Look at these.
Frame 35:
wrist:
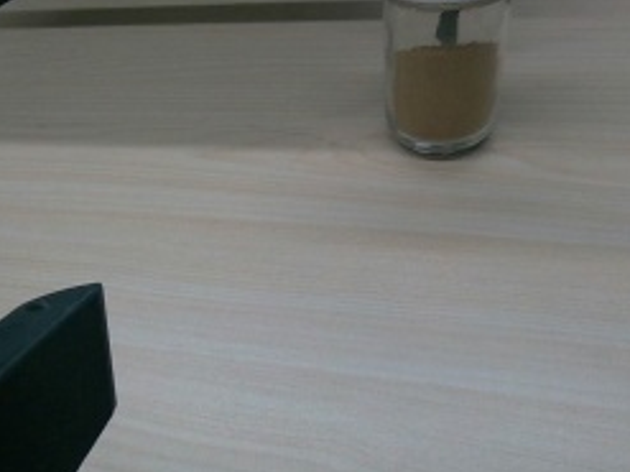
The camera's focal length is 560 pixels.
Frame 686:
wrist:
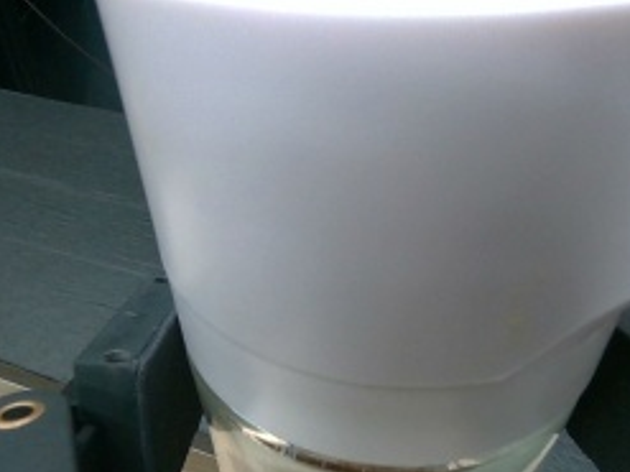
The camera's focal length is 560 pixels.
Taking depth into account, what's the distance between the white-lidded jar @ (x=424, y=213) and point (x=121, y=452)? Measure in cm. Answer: 5.3 centimeters.
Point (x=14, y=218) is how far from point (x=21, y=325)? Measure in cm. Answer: 7.8 centimeters.
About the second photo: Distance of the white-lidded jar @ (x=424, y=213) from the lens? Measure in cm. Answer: 4.5 centimeters.
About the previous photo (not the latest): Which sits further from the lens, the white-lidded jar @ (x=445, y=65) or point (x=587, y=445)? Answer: The white-lidded jar @ (x=445, y=65).
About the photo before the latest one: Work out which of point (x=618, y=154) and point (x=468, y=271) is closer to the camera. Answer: Point (x=468, y=271).
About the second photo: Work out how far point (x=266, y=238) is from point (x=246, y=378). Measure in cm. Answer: 2.2 centimeters.
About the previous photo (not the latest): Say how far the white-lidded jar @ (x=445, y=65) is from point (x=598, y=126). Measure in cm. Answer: 9.7 centimeters.
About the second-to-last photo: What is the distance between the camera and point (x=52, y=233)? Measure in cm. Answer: 26.6 centimeters.
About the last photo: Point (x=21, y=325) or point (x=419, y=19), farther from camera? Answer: Point (x=21, y=325).
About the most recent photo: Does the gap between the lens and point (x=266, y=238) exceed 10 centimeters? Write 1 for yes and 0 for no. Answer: 0
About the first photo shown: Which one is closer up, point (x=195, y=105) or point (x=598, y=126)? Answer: Point (x=598, y=126).
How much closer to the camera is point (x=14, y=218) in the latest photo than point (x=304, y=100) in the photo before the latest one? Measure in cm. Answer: 6.6 centimeters.
